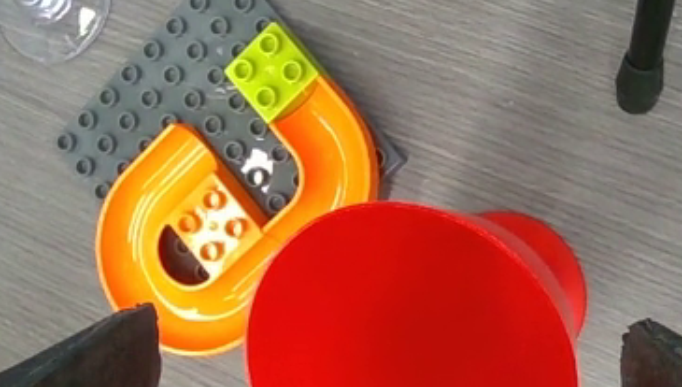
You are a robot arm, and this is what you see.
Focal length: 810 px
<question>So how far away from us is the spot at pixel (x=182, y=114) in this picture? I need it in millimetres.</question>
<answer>388 millimetres</answer>
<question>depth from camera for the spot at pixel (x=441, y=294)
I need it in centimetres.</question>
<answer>20.2 centimetres</answer>
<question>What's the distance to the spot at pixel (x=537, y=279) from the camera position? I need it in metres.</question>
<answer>0.185 metres</answer>
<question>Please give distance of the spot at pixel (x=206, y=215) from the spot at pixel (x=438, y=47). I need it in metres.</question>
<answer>0.127 metres</answer>
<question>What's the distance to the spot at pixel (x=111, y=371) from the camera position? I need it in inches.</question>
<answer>5.1 inches</answer>
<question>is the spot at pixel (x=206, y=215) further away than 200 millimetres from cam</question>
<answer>yes</answer>
